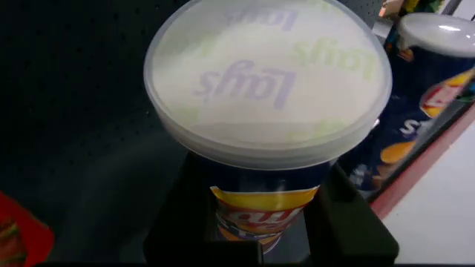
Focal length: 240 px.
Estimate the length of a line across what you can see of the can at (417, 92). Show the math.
Actual size ≈ 20.7 cm
Opposite edges: (375, 191), (450, 16)
Size in pixels = √((450 - 375)² + (191 - 16)²) = 190 px
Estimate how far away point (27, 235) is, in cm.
23.2
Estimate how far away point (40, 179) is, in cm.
31.4
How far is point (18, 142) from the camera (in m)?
0.28
